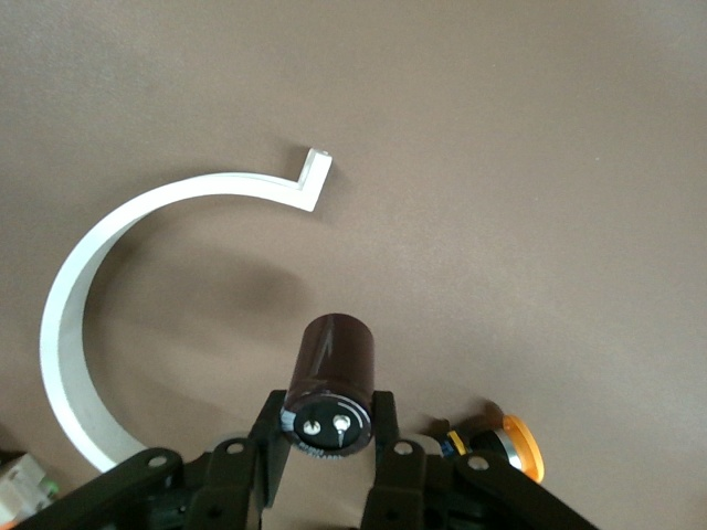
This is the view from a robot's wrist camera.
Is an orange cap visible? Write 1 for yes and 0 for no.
1

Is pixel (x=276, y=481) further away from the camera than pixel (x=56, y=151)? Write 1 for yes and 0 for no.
0

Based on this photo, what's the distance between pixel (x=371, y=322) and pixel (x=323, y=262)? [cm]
roughly 4.3 centimeters

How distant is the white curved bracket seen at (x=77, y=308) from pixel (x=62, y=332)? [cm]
Around 1.3 centimeters, point to point.

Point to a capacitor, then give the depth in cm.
(x=329, y=381), 13.6 centimeters

